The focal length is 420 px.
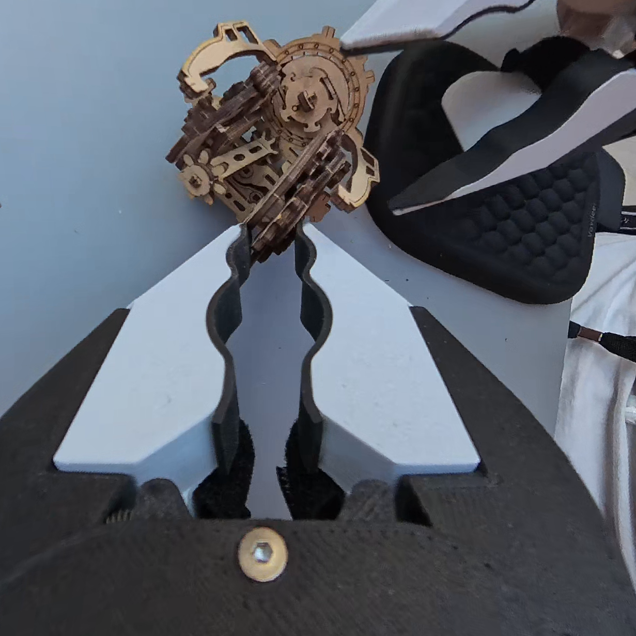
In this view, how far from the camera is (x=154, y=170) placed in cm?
16.5

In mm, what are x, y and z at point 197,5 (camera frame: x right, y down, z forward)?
(-56, -144, 168)

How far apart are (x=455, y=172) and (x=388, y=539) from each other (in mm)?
152

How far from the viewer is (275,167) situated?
0.146 meters

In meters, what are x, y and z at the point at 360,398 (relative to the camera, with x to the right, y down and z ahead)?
(0.007, 0.013, 0.078)

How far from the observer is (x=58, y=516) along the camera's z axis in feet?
0.191

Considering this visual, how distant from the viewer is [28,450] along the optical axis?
65 millimetres

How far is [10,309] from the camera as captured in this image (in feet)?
0.472

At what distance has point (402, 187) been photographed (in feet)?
0.693

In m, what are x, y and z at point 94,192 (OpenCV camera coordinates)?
(-0.092, -0.051, 0.154)

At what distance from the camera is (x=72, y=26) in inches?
5.67

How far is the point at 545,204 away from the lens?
267mm

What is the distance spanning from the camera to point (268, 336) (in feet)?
0.649
